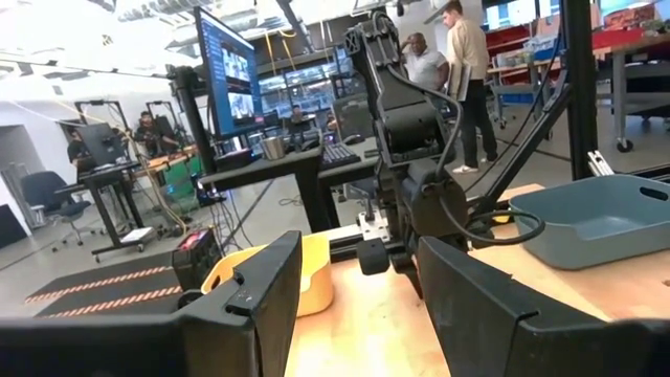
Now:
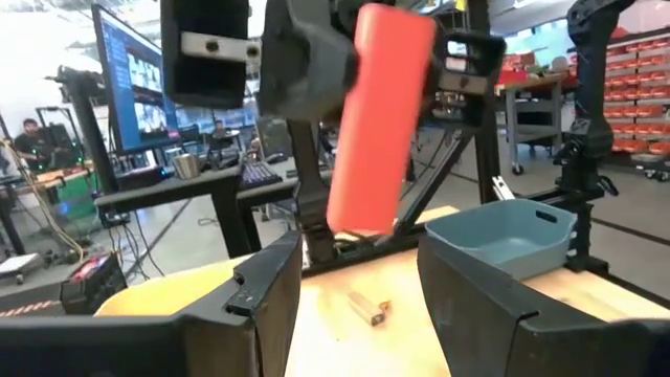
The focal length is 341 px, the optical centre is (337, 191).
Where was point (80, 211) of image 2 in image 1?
[181, 191]
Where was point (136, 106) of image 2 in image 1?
[229, 95]
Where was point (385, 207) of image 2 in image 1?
moved
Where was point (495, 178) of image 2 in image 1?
[591, 153]
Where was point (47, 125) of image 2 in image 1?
[154, 117]
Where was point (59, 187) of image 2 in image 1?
[165, 171]
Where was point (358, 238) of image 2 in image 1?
hidden
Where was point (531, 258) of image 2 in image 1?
[631, 236]
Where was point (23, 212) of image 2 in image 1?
[141, 192]
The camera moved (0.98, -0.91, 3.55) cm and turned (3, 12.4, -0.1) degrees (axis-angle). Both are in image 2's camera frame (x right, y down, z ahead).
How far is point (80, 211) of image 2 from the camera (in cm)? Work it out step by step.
Match in image 1: (181, 191)
Lens distortion: small
Corrected for the turn = (181, 191) rotated by (-3, -12.4, 0.1) degrees = (80, 210)
Disparity in y = 210 − 211 = -1 px, too small to triangulate
Estimated depth ≈ 407.7 cm
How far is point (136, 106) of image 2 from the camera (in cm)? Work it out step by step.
Match in image 1: (229, 95)
Lens distortion: small
Corrected for the turn = (229, 95) rotated by (-3, -12.4, 0.1) degrees = (143, 105)
Disparity in x = 143 − 136 = 7 px, too small to triangulate
Estimated depth ≈ 114.8 cm
